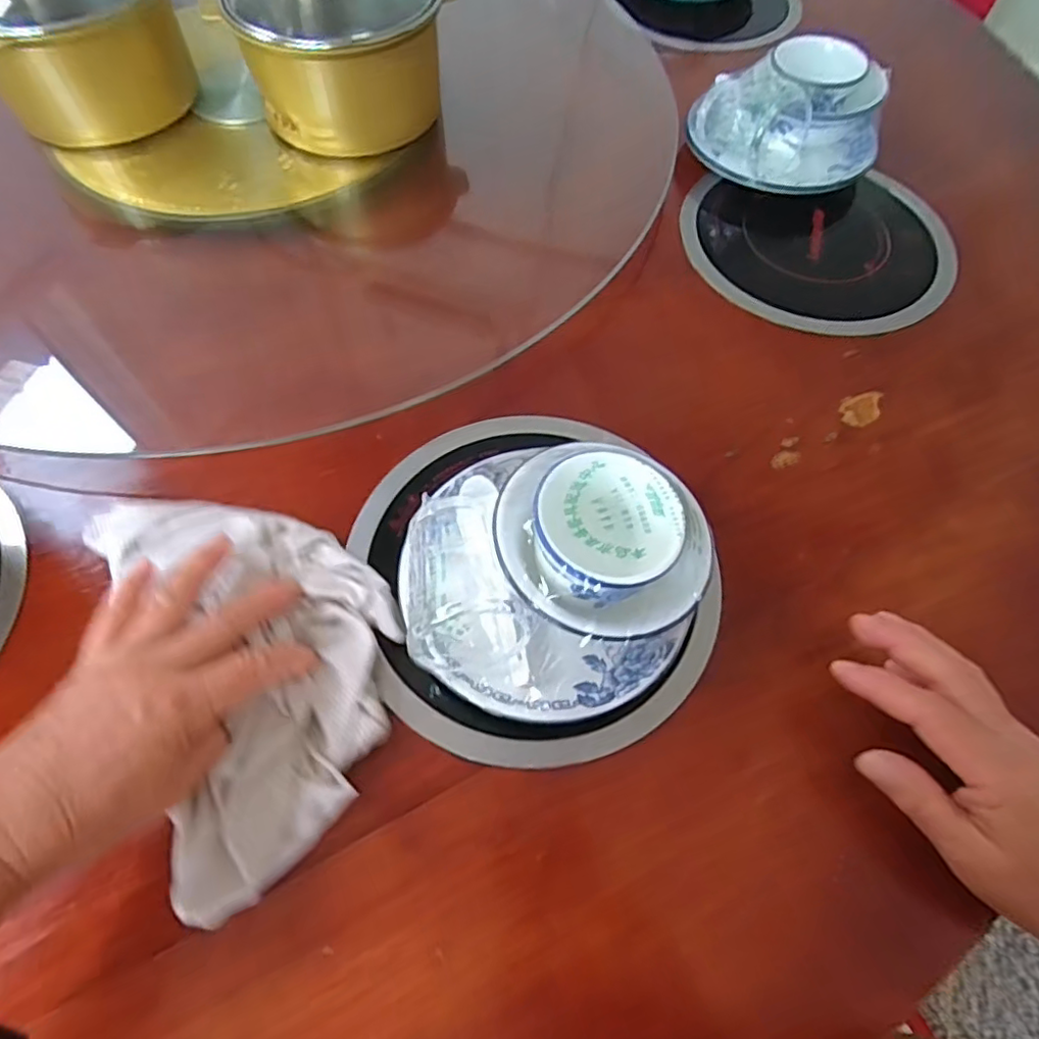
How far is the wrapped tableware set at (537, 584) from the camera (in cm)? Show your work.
Edges: (397, 566), (717, 566)
Physical size ≈ 16.7 cm
Size in pixels = 717 - 397 = 320 px
Focal length ≈ 610 px
Distance = focal length * physical size / size in pixels = 610 * 16.7 / 320 = 31.8 cm
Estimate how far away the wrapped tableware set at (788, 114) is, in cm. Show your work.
Edges: (686, 115), (881, 114)
Physical size ≈ 15.9 cm
Size in pixels = sqrt((881 - 686)^2 + (115 - 114)^2) = 195 px
Distance = focal length * physical size / size in pixels = 610 * 15.9 / 195 = 49.7 cm
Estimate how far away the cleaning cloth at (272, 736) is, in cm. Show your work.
Edges: (117, 503), (219, 927)
Physical size ≈ 23.1 cm
Size in pixels = sqrt((219 - 117)^2 + (927 - 503)^2) = 436 px
Distance = focal length * physical size / size in pixels = 610 * 23.1 / 436 = 32.3 cm
